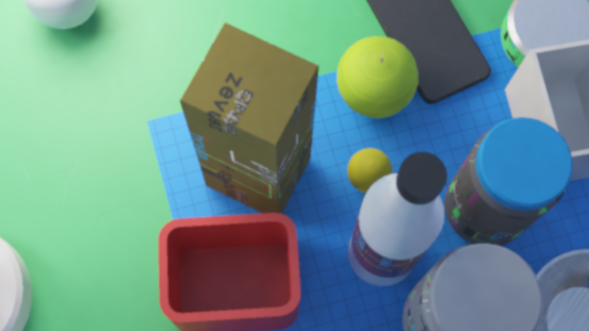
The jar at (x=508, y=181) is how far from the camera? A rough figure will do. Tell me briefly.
Maybe 0.63 m.
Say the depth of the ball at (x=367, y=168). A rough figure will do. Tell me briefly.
Close to 0.73 m.
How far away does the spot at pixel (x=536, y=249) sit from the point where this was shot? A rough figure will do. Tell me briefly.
Somewhere near 0.75 m.
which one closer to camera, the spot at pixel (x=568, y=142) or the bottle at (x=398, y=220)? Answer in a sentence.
The bottle at (x=398, y=220) is nearer.
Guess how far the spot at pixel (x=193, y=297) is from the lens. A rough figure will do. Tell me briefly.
Close to 0.73 m.
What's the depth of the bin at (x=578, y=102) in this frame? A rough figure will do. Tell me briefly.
About 0.79 m from the camera.
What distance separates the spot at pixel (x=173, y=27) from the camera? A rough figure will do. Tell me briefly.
Around 0.81 m.
